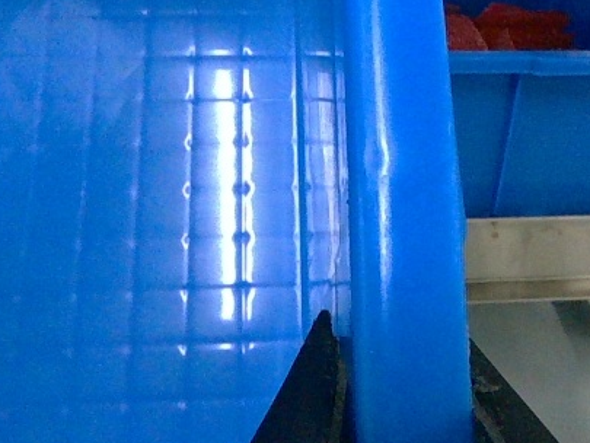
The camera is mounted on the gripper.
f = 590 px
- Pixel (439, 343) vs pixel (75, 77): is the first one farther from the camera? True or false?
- False
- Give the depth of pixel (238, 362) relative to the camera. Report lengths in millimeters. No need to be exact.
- The range from the camera to pixel (238, 362) is 227 mm.
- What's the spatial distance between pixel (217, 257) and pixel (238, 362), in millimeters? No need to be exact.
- Pixel (217, 257) and pixel (238, 362) are 42 mm apart.
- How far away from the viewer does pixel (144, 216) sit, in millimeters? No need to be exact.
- Measured from the camera, pixel (144, 216) is 239 mm away.
